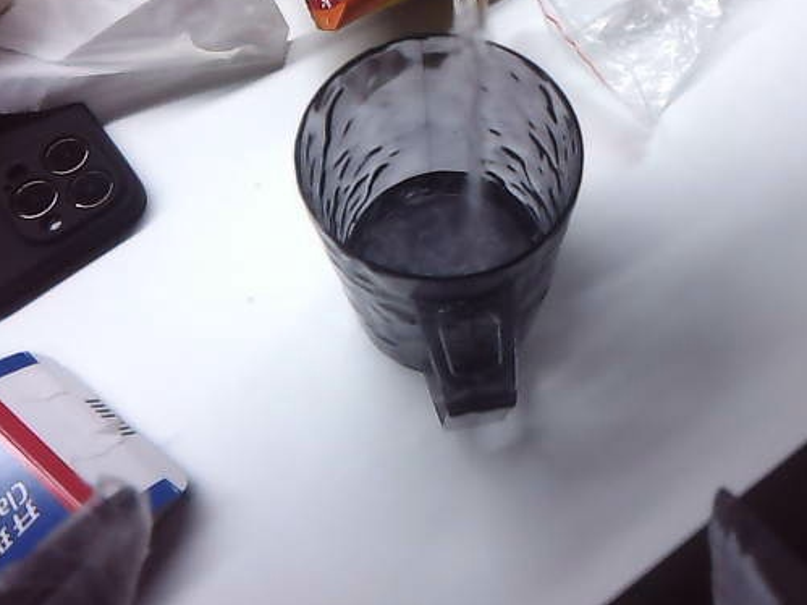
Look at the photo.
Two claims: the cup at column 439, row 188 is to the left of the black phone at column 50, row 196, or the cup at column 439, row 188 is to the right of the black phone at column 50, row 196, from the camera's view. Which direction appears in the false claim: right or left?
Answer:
left
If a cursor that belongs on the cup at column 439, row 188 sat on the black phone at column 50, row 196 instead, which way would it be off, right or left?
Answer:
left
